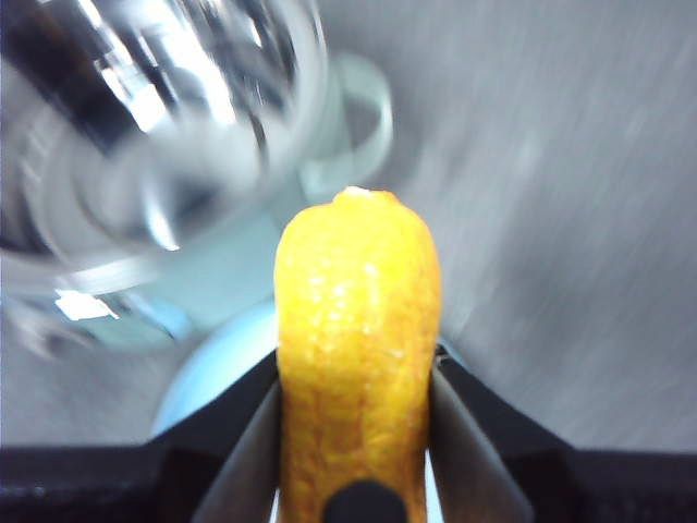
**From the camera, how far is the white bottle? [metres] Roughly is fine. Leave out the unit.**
White bottle not found.

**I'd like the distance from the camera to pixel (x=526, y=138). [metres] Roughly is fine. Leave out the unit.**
0.37

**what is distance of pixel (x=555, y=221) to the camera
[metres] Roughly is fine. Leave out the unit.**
0.35

